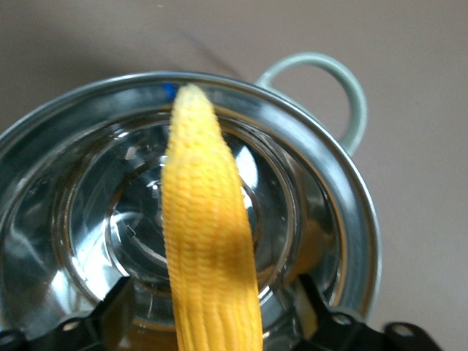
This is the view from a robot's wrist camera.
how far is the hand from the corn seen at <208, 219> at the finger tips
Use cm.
4.1
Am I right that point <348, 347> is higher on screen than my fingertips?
no
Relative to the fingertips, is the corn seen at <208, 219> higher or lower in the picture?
higher
